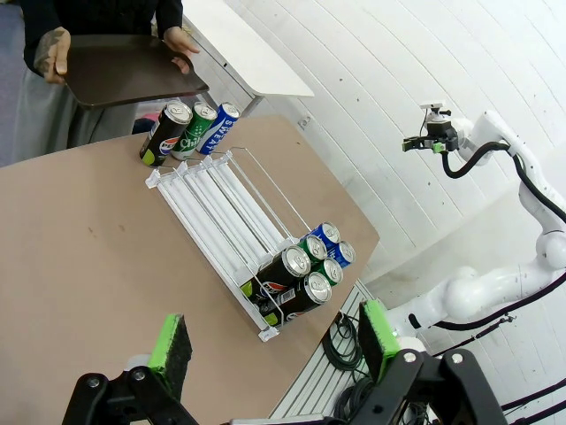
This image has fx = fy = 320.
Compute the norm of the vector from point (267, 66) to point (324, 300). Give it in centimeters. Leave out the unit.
123.1
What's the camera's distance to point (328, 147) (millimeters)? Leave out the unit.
2120
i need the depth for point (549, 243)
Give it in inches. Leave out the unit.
25.2
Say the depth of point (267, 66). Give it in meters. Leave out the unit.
1.399
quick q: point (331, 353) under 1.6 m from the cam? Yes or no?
Yes.
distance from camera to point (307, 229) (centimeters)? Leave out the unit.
85.1
